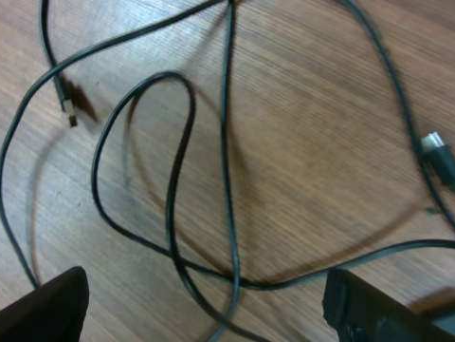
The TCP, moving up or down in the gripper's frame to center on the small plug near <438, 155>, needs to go 0.02m up.
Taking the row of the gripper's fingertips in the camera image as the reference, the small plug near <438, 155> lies above it.
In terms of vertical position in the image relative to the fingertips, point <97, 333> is further down.
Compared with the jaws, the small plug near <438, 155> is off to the right.
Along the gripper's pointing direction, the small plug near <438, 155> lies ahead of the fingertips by 0.06m.
